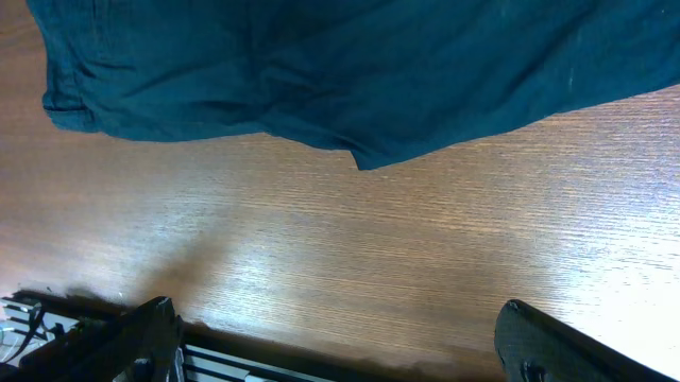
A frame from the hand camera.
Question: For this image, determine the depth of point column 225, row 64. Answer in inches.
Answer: 10.7 in from the camera.

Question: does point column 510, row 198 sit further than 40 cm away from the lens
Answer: No

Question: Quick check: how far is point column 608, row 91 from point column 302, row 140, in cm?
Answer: ~19.1 cm

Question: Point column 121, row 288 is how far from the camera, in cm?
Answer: Somewhere near 42.1 cm.

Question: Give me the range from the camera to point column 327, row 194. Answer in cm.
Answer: Depth: 29.0 cm.

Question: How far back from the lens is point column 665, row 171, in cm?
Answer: 20.5 cm from the camera.

